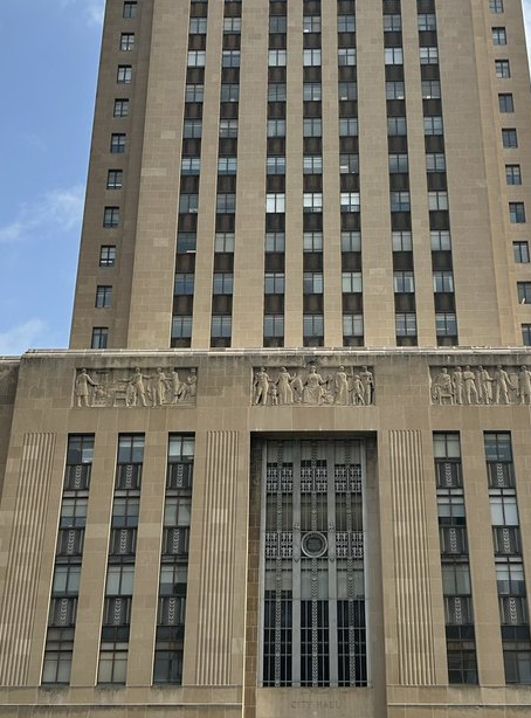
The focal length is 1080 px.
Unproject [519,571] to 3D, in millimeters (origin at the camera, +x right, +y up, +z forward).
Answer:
(13143, -10940, 55988)

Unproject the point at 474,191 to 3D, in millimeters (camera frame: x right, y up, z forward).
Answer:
(14282, 11492, 73229)

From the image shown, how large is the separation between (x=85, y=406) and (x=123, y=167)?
24898 mm

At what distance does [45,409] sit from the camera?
60649 millimetres

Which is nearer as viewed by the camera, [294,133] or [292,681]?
[292,681]

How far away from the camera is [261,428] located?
5945 centimetres

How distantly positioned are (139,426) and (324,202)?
23020 mm

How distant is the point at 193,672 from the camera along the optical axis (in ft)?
178

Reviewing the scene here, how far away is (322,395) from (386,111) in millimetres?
26331

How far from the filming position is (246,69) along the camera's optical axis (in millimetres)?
78528

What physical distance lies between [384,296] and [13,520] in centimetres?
2795

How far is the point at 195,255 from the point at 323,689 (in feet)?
100.0

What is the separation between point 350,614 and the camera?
187ft

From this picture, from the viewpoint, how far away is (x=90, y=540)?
2268 inches

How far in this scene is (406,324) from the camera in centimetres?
7061

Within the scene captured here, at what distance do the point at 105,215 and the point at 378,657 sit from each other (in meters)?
38.2

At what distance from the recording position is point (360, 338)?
231ft

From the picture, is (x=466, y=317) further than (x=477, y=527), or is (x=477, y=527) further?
(x=466, y=317)

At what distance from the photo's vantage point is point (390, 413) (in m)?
59.2

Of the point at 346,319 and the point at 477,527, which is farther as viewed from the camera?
the point at 346,319

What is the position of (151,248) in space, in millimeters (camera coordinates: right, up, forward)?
(-7709, 7502, 73186)
